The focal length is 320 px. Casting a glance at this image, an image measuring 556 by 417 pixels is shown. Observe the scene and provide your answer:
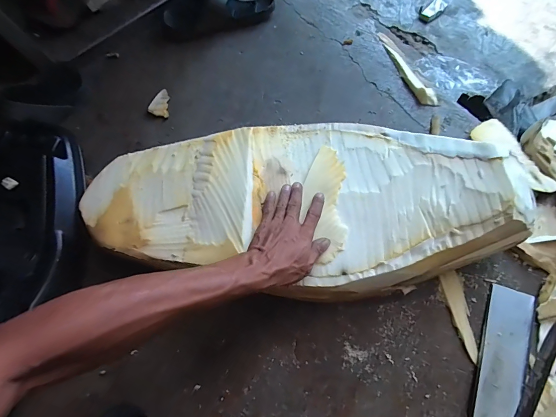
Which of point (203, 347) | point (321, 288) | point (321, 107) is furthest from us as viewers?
point (321, 107)

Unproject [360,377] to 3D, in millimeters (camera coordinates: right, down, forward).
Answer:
(140, 282, 519)

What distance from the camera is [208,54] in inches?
28.76

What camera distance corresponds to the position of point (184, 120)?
2.250 feet

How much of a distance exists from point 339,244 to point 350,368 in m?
0.22

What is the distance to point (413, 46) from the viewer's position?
88.0 centimetres

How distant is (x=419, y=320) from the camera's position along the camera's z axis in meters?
0.54

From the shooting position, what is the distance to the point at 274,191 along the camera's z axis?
20.63 inches

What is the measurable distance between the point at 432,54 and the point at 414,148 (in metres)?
0.50

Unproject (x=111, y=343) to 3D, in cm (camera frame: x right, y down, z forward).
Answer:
(-15.4, 12.7, 31.4)

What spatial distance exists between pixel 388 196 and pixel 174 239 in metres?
0.35

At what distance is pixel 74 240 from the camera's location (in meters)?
0.60

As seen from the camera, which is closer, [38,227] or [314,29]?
[38,227]

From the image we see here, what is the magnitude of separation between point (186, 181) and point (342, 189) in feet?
0.85

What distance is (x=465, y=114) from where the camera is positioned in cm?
64.8

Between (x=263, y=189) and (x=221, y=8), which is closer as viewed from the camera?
(x=263, y=189)

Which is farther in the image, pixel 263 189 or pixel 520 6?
pixel 520 6

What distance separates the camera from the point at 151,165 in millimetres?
563

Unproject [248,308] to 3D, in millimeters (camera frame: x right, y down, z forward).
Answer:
(-49, 177, 568)

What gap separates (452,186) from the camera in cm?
46.8

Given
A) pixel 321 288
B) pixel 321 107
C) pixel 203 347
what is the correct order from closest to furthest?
pixel 321 288 < pixel 203 347 < pixel 321 107

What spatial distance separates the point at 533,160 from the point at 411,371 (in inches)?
19.13

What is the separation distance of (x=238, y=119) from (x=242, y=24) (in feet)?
0.78
